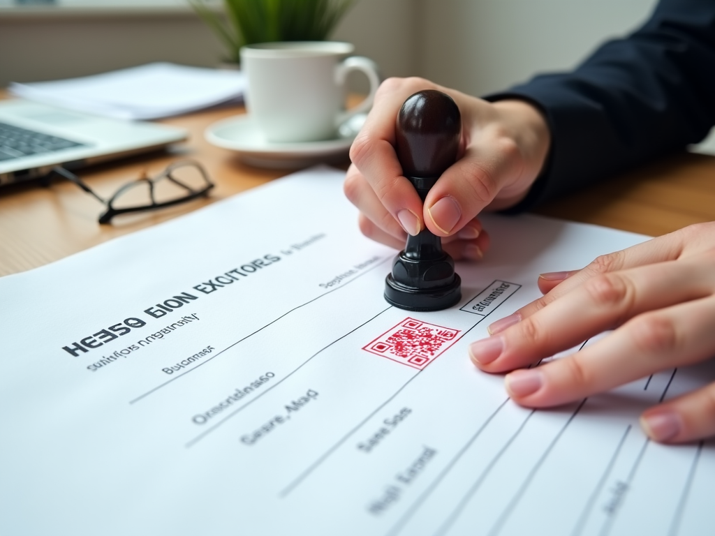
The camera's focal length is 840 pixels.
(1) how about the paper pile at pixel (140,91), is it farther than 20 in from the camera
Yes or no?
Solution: Yes.
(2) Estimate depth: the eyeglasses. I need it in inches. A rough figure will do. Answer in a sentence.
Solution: Looking through the camera, the eyeglasses are about 24 in away.
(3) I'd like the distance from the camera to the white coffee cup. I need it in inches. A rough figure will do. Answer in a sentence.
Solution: The white coffee cup has a depth from the camera of 27 in.
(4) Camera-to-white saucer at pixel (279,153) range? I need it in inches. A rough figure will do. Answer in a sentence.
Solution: From the lens, the white saucer at pixel (279,153) is about 26 in away.
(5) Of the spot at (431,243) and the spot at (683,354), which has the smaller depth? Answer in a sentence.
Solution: In the comparison between the spot at (431,243) and the spot at (683,354), the closer to the camera is the spot at (683,354).
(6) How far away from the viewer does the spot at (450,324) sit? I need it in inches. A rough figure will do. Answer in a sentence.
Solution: Along the camera's viewing axis, the spot at (450,324) is 19 in out.
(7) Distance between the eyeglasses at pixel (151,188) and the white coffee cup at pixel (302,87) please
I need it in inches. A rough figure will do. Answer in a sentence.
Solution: Measured point to point, the eyeglasses at pixel (151,188) and the white coffee cup at pixel (302,87) are 6 in apart.
